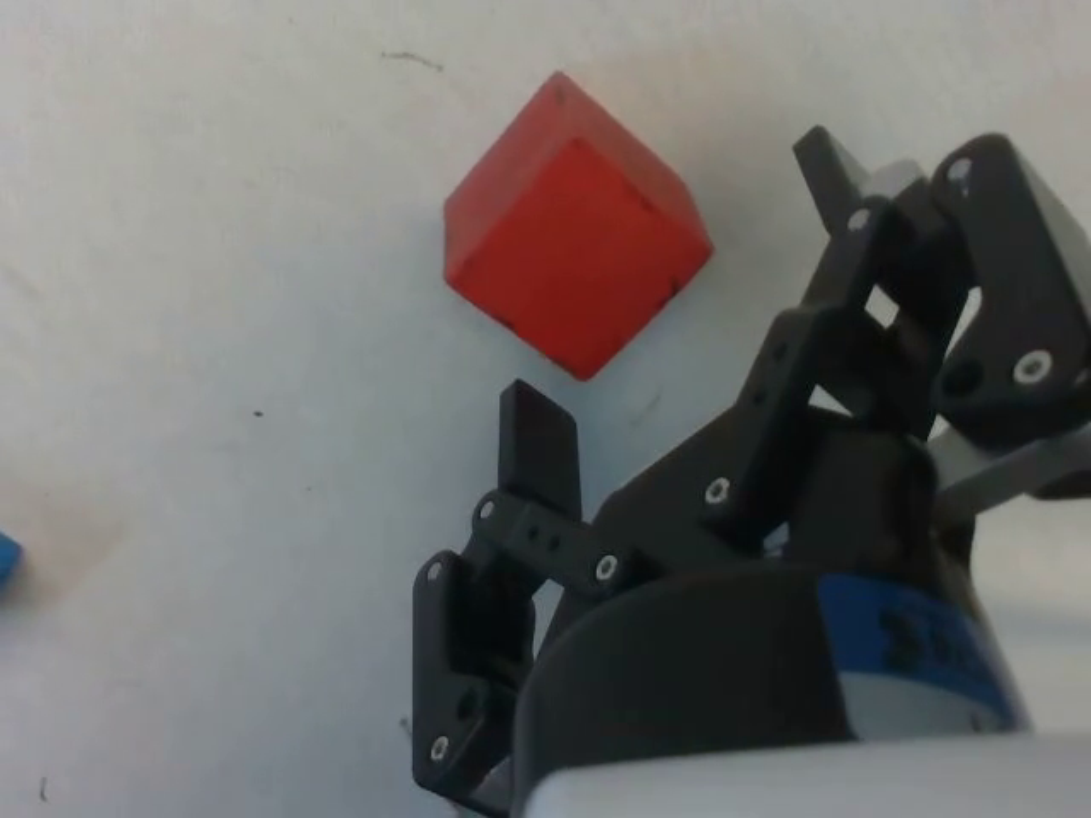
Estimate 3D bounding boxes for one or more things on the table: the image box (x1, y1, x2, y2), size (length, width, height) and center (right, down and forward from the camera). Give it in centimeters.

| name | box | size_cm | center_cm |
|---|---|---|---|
| red cube | [445, 73, 713, 380] | [5.0, 4.9, 5.1] | [0.7, -5.0, 27.3] |

